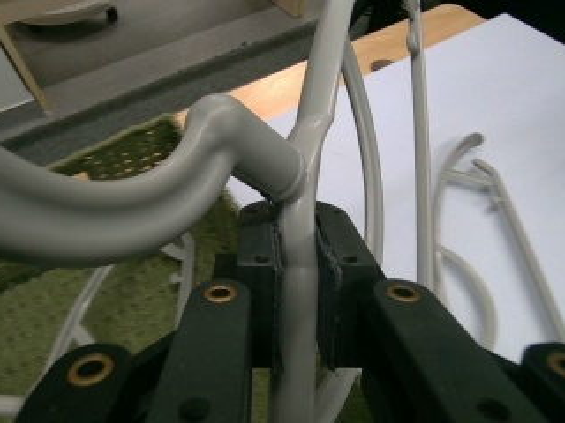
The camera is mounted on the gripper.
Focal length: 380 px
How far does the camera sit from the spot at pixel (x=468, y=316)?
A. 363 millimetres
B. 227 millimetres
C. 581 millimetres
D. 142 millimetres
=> A
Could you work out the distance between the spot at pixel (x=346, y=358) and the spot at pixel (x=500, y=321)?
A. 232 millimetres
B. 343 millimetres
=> B
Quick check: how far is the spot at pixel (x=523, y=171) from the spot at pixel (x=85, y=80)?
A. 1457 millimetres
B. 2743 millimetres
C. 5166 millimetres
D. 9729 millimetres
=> A
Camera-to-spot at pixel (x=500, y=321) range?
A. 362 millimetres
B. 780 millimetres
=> A
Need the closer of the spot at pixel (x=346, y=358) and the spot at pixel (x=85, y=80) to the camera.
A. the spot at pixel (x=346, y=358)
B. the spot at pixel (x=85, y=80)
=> A
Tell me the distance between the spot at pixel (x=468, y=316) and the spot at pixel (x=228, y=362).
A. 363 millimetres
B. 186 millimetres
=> A
